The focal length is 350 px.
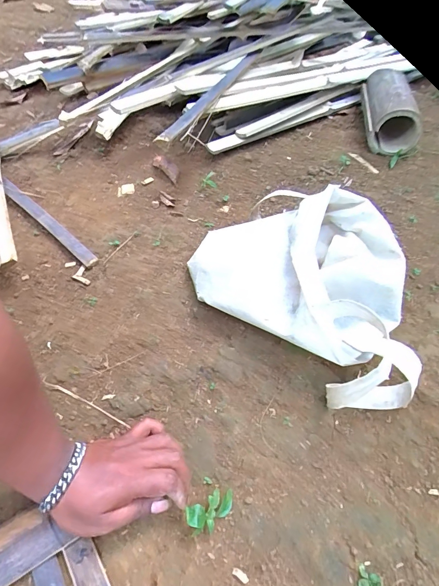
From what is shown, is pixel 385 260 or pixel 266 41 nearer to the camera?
pixel 385 260

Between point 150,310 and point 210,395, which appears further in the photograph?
point 150,310

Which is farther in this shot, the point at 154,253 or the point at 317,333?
the point at 154,253

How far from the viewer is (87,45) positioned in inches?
34.71

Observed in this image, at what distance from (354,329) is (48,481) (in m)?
0.38

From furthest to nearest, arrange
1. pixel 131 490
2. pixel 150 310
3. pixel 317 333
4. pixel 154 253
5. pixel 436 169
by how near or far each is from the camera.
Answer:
pixel 436 169 > pixel 154 253 > pixel 150 310 > pixel 317 333 > pixel 131 490

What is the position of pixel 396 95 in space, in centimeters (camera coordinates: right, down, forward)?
(38.6, -42.9, 76.5)

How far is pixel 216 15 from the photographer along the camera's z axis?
0.92m

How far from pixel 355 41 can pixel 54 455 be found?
4.802 feet

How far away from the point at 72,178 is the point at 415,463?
0.78 metres

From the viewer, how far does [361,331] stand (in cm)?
44.4

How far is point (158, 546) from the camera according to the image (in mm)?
367

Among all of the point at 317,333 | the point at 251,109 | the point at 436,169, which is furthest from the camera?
the point at 251,109

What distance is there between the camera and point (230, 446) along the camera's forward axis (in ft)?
1.37

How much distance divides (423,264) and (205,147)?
0.51 metres

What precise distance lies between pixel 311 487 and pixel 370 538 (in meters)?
0.07

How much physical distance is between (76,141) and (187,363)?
2.120ft

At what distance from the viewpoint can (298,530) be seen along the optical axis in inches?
14.48

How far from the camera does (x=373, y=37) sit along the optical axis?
1.24m

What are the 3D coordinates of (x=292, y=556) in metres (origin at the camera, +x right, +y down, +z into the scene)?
(0.074, 0.268, 0.357)

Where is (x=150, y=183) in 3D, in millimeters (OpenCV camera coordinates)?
(-148, -236, 755)

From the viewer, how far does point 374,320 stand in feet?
1.32

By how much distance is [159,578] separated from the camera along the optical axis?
1.149 ft
